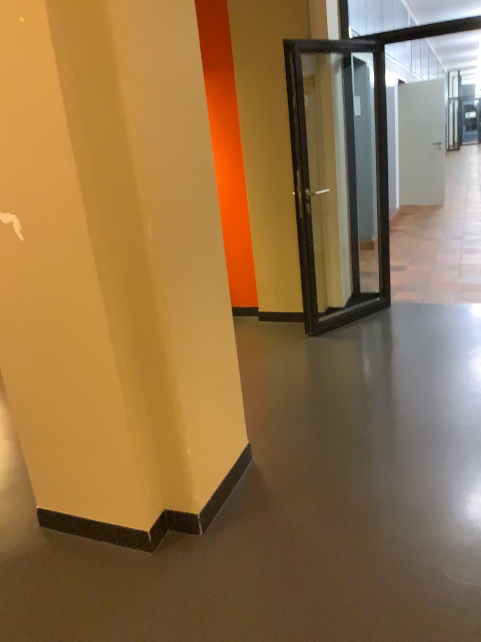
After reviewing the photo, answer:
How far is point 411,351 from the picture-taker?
11.6 feet

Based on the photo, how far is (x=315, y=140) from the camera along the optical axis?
3.94 metres

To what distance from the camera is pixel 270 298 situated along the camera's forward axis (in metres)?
4.42

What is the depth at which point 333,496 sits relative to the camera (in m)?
2.21

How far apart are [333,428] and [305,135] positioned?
7.23ft

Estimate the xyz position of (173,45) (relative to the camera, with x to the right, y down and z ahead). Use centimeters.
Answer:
(-23, -91, 183)

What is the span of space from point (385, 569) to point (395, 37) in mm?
3579

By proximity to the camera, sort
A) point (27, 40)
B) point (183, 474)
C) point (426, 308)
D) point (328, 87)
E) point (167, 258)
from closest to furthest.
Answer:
point (27, 40), point (167, 258), point (183, 474), point (328, 87), point (426, 308)

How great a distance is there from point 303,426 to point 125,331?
4.20 ft

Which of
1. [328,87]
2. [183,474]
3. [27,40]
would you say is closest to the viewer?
[27,40]

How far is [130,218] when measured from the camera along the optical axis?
69.1 inches

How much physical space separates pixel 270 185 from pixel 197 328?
7.60 feet

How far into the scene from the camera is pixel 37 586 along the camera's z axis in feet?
6.26

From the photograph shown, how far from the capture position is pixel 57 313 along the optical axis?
1830mm

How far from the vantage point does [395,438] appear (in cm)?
256

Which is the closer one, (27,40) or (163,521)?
(27,40)

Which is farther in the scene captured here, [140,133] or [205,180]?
[205,180]

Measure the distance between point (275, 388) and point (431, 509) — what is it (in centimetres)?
131

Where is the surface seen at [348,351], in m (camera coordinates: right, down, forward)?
(0.74, 0.25, 3.66)

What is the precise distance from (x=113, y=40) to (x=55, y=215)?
549mm

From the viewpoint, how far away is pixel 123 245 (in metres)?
1.78

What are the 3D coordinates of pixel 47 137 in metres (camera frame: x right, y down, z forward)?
(-0.58, -0.53, 1.62)
